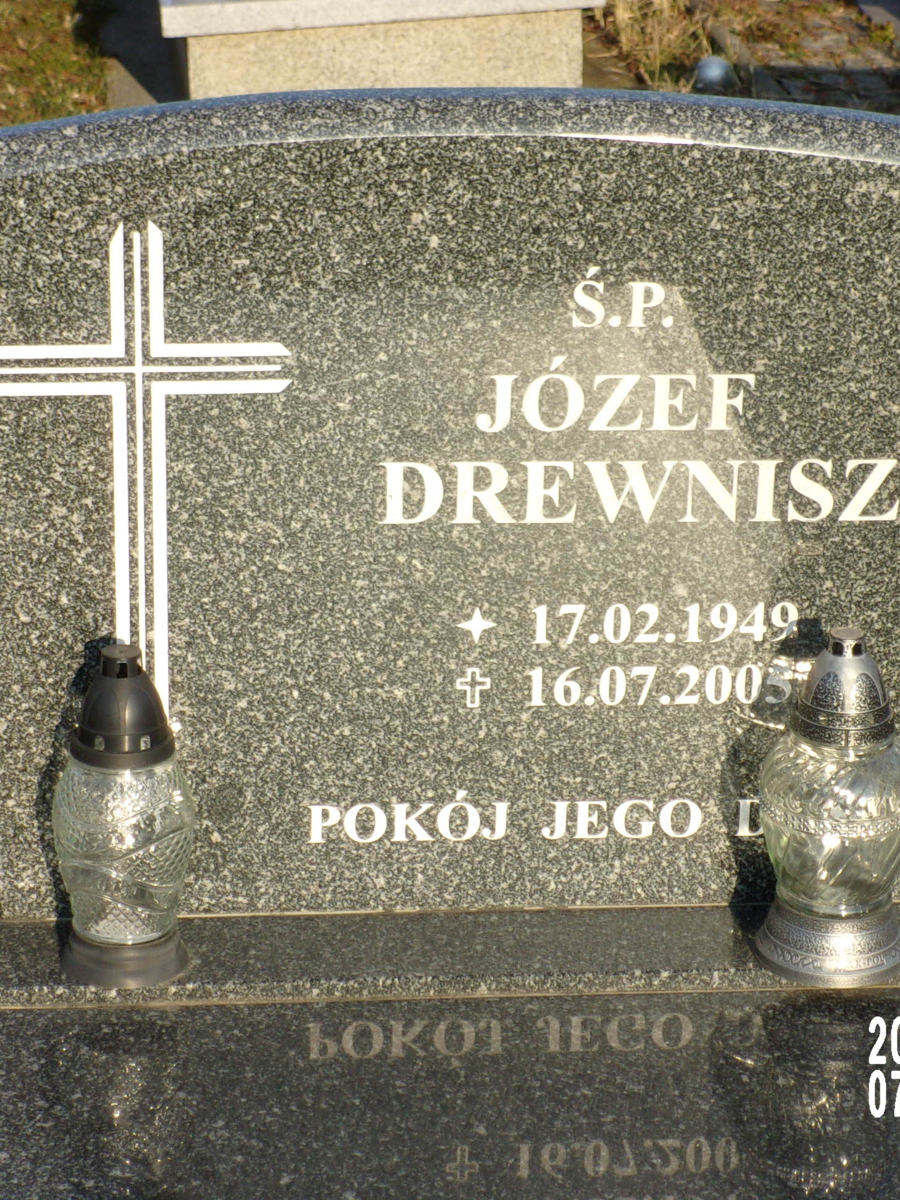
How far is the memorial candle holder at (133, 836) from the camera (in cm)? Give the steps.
Opposite edges: (122, 644), (122, 988)
Real size ~ 24.7 cm
Size in pixels = 988 - 644 = 344 px
Focal length ~ 4380 px
Depth = focal length * real size / size in pixels = 4380 * 24.7 / 344 = 314.5 cm
